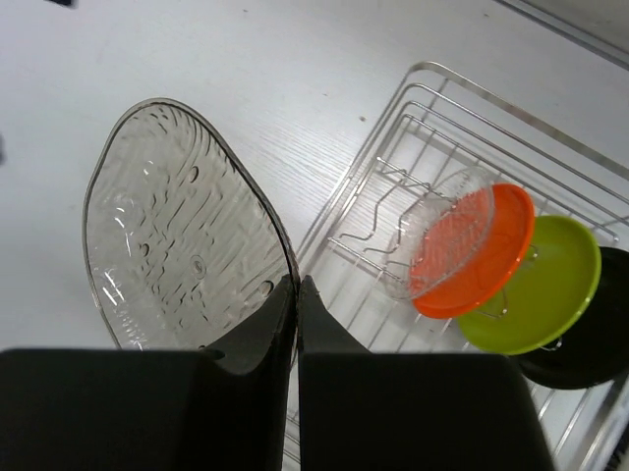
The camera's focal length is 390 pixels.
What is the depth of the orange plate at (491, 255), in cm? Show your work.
Real span ≈ 14.6 cm
Opposite edges: (417, 309), (526, 193)
Apparent span = sqrt((526 - 417)^2 + (309 - 193)^2) = 159 px
Distance = focal length * real span / apparent span = 390 * 14.6 / 159 = 35.8 cm
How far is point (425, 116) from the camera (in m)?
0.467
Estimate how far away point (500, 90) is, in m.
0.465
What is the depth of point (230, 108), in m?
0.478
